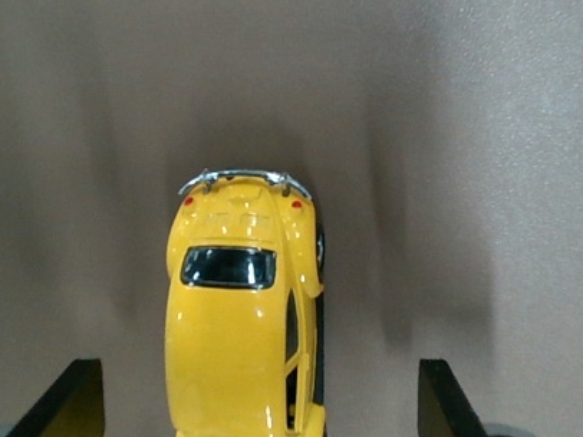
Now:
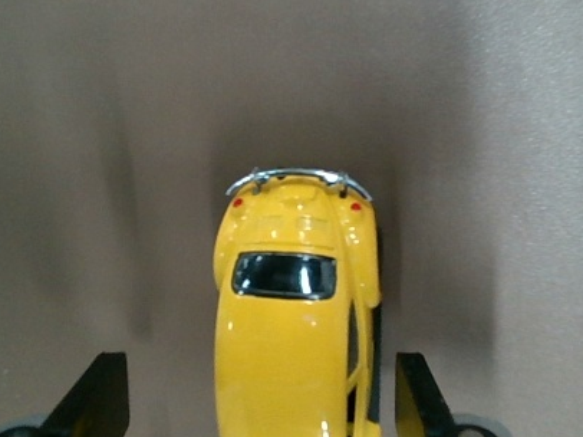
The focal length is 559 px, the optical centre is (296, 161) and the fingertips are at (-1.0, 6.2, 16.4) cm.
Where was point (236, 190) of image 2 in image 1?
[188, 189]
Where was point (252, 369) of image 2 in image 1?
[200, 356]
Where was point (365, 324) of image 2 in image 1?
[305, 311]
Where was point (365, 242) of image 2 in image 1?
[305, 236]
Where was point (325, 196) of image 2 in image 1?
[268, 194]
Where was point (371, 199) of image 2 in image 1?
[311, 197]
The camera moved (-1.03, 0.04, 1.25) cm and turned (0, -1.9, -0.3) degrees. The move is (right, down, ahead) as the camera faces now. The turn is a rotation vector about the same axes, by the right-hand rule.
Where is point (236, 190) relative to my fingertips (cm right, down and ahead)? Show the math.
Match in image 1: (188, 189)
Lens distortion: small
Without the rotation = (188, 189) rotated by (0, 1.9, 0.3) degrees = (207, 188)
Parallax in x = 207 - 236 = -29 px
Pixels from centre = 207 - 296 = -89 px
Depth = (focal length * move right - pixels from centre * move ahead) / parallax = (559 * (-1.03) - (-89) * 1.25) / (-29) = (-575.77 - (-111.25)) / (-29) = -464.52 / (-29) = 16.0 cm
Right of the camera = (x - centre x) * depth / focal length = (236 - 296) * 16.0 / 559 = -1.7 cm
Down from the camera = (y - centre y) * depth / focal length = (190 - 161) * 16.0 / 559 = 0.8 cm
From the fingertips = (right, down, depth) - fingertips = (-1.7, 0.8, 16.0) - (-1.0, 6.2, 16.4) = (-0.7, -5.4, -0.4) cm
Would closing now pinch that exact spot? no
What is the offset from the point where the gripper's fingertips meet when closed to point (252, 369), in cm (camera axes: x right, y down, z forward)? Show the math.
Match in image 1: (200, 356)
Lens distortion: small
Without the rotation = (200, 356) rotated by (0, 1.9, 0.3) degrees = (218, 355)
Parallax in x = 218 - 252 = -34 px
Pixels from centre = 218 - 296 = -78 px
Depth = (focal length * move right - pixels from centre * move ahead) / parallax = (559 * (-1.03) - (-78) * 1.25) / (-34) = (-575.77 - (-97.5)) / (-34) = -478.27 / (-34) = 14.1 cm
Right of the camera = (x - centre x) * depth / focal length = (252 - 296) * 14.1 / 559 = -1.1 cm
Down from the camera = (y - centre y) * depth / focal length = (369 - 161) * 14.1 / 559 = 5.2 cm
From the fingertips = (right, down, depth) - fingertips = (-1.1, 5.2, 14.1) - (-1.0, 6.2, 16.4) = (-0.1, -1.0, -2.3) cm
Would closing now pinch that exact spot? maybe
